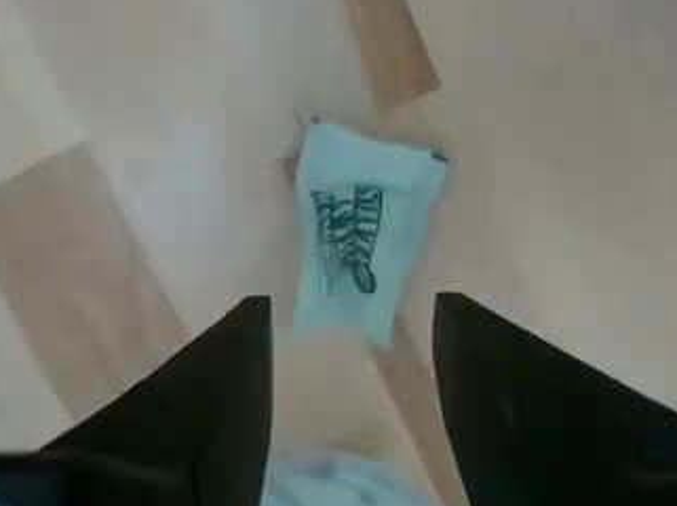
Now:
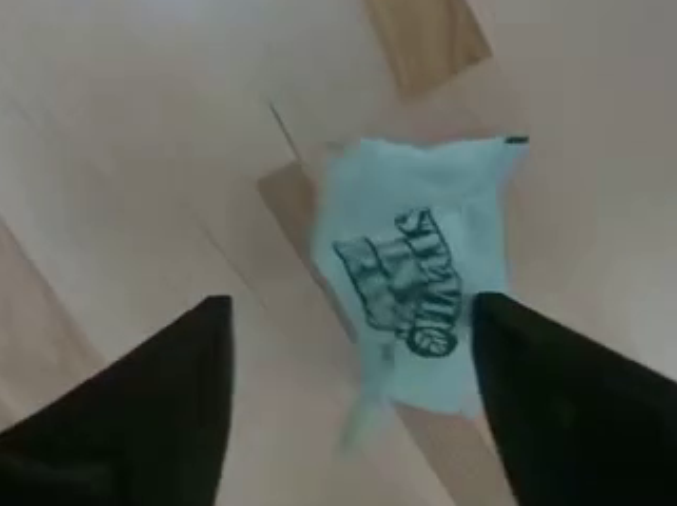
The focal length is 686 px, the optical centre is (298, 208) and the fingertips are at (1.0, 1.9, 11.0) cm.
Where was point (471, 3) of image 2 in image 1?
[430, 55]
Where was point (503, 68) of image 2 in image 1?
[449, 97]
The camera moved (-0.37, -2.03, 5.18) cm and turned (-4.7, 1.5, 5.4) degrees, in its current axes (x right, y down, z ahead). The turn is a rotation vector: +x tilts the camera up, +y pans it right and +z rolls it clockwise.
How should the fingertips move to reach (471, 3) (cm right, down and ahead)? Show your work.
In image 1: (430, 55)
Lens distortion: small
With the camera's turn undone = (430, 55) rotated by (4.7, -1.5, -5.4) degrees = (396, -16)
Shift in x = 396 − 471 = -75 px
Pixels from centre = 396 − 298 = 98 px
Depth = (focal length × move right − pixels from centre × move ahead) ÷ shift = (686 × (-0.37) − 98 × 5.18) ÷ (-75) = (-253.82 − 507.64) ÷ (-75) = -761.46 ÷ (-75) = 10.2 cm
Right of the camera = (x − centre x) × depth ÷ focal length = (471 − 298) × 10.2 ÷ 686 = 2.6 cm
Down from the camera = (y − centre y) × depth ÷ focal length = (3 − 208) × 10.2 ÷ 686 = -3.0 cm
Offset = (right, down, depth) − fingertips = (2.6, -3.0, 10.2) − (1.0, 1.9, 11.0) = (1.6, -4.9, -0.8) cm
Between the fingers? no
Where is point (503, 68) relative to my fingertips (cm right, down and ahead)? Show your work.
In image 1: (449, 97)
Lens distortion: small
With the camera's turn undone = (449, 97) rotated by (4.7, -1.5, -5.4) degrees = (419, 26)
Shift in x = 419 − 503 = -84 px
Pixels from centre = 419 − 298 = 121 px
Depth = (focal length × move right − pixels from centre × move ahead) ÷ shift = (686 × (-0.37) − 121 × 5.18) ÷ (-84) = (-253.82 − 626.78) ÷ (-84) = -880.6 ÷ (-84) = 10.5 cm
Right of the camera = (x − centre x) × depth ÷ focal length = (503 − 298) × 10.5 ÷ 686 = 3.1 cm
Down from the camera = (y − centre y) × depth ÷ focal length = (68 − 208) × 10.5 ÷ 686 = -2.1 cm
Offset = (right, down, depth) − fingertips = (3.1, -2.1, 10.5) − (1.0, 1.9, 11.0) = (2.1, -4.0, -0.5) cm
Between the fingers? no
